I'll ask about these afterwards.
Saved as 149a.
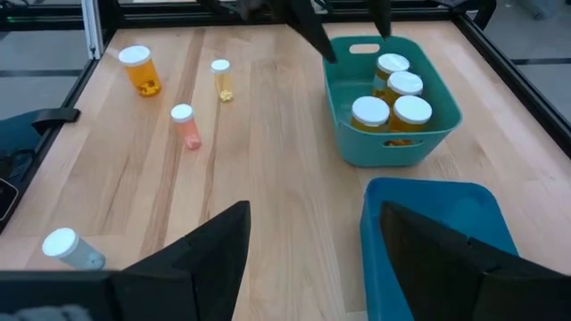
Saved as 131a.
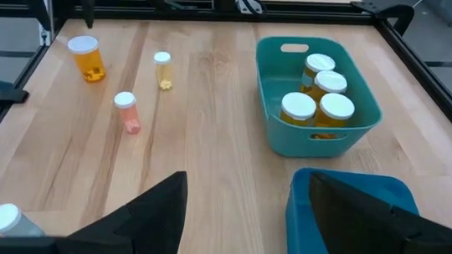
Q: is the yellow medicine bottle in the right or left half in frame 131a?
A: right
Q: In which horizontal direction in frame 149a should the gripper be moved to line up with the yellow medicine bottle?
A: right
